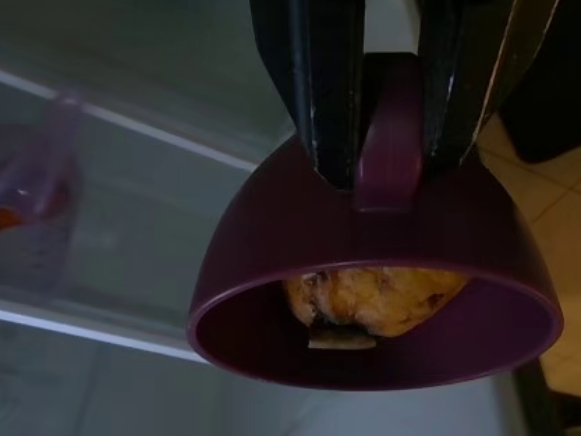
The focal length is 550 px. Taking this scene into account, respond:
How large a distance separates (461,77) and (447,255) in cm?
2.9

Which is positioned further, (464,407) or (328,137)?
(464,407)

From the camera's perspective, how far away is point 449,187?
0.10 m

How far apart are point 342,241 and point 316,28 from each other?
0.124ft

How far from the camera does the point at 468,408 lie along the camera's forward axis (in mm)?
248

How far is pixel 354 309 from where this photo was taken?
0.502ft

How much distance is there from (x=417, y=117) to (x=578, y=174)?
3.725 ft

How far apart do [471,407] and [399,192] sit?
0.640ft

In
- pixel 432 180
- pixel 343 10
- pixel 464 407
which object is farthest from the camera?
pixel 464 407

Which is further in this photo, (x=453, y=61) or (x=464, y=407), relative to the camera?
(x=464, y=407)

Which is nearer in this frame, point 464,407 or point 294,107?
point 294,107

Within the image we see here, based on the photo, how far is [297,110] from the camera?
77 mm

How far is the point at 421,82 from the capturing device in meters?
0.08

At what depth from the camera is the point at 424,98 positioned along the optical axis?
0.08m

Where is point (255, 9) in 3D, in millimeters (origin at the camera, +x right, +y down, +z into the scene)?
(-4, -26, 71)

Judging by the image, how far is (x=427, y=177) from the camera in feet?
0.30

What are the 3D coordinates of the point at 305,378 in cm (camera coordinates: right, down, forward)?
(0.5, 5.0, 17.2)

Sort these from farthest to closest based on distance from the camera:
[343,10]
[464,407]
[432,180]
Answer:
1. [464,407]
2. [432,180]
3. [343,10]

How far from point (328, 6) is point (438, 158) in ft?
0.10

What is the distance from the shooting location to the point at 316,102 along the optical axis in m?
0.07

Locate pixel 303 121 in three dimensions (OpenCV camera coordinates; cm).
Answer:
(0.2, -1.3, 7.8)

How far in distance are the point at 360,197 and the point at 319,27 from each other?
3.2cm

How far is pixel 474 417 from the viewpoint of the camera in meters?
0.24
